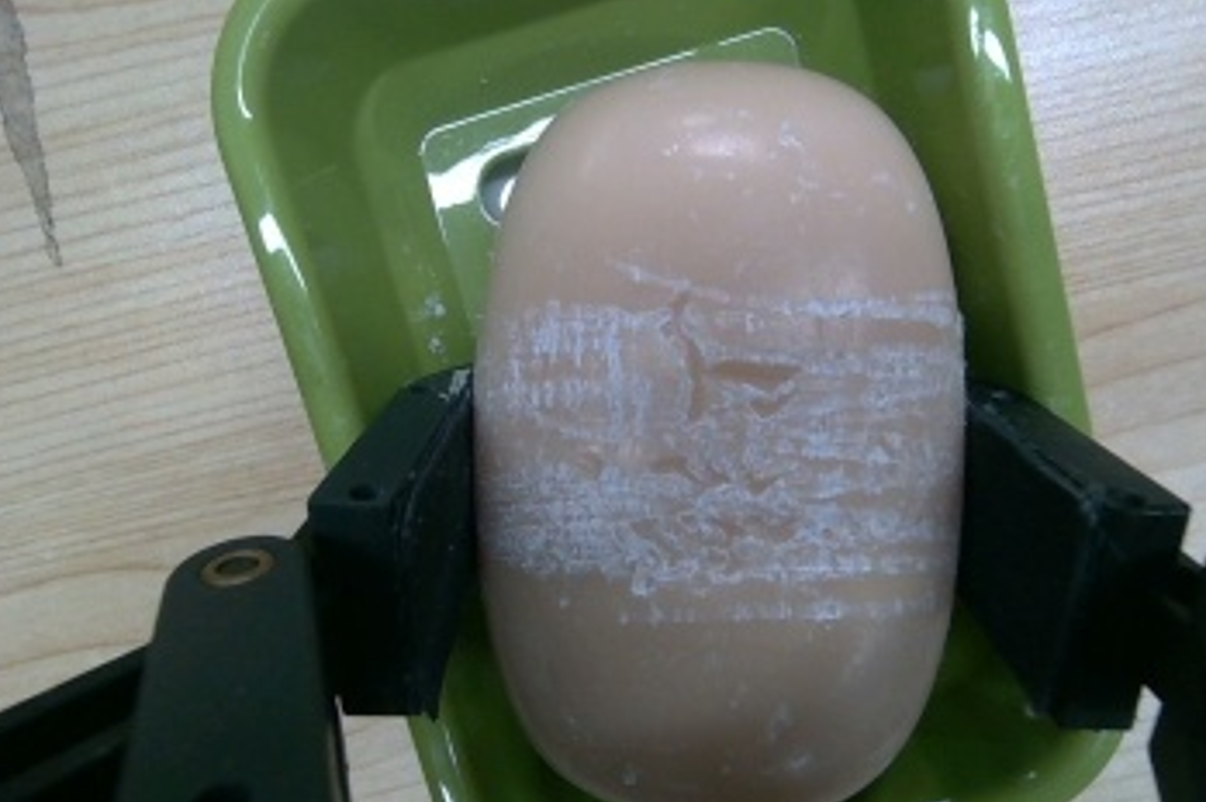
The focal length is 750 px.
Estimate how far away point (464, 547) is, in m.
0.083
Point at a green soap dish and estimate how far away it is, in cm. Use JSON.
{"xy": [388, 95], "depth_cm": 11.4}
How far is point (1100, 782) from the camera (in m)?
0.127
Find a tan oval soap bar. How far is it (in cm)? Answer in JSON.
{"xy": [723, 361], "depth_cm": 6.6}
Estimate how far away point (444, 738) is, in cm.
8.9
